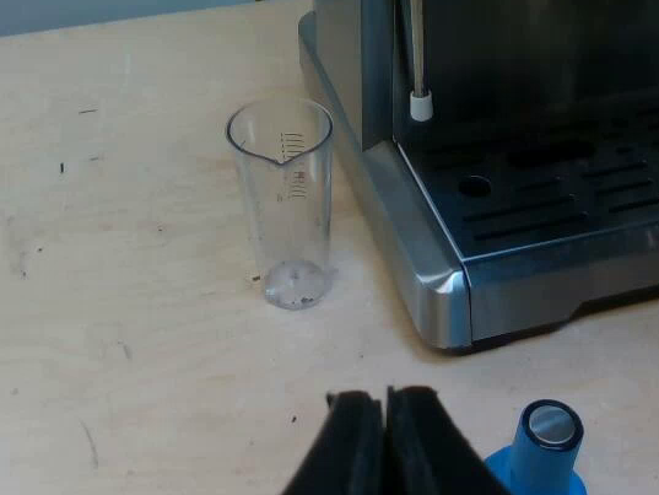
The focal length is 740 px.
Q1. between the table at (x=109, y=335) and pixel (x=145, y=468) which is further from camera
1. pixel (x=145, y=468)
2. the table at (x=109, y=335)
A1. 2. the table at (x=109, y=335)

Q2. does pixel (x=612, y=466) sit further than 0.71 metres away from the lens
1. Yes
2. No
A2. 2. No

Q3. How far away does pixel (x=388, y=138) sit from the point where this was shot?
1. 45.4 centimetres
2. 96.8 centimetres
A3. 1. 45.4 centimetres

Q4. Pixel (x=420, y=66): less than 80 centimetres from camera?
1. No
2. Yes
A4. 2. Yes

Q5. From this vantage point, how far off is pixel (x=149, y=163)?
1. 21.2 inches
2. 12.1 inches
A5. 1. 21.2 inches

